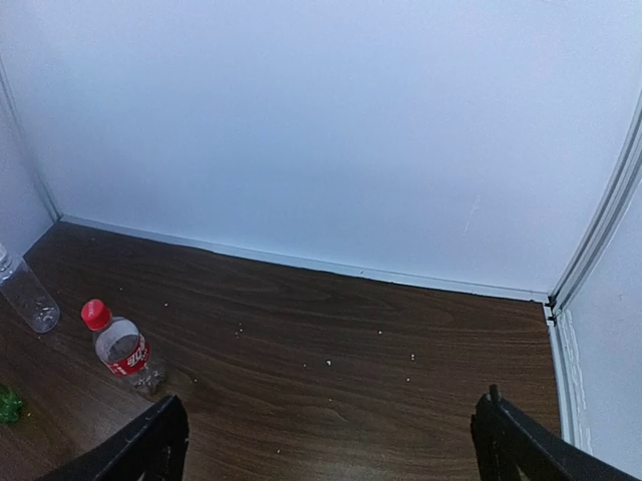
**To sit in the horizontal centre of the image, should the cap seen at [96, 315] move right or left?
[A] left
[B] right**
[B]

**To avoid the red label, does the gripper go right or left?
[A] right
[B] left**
[A]

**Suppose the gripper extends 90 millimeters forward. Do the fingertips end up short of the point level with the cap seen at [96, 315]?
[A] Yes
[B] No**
[A]

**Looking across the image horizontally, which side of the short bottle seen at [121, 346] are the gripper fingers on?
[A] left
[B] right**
[B]

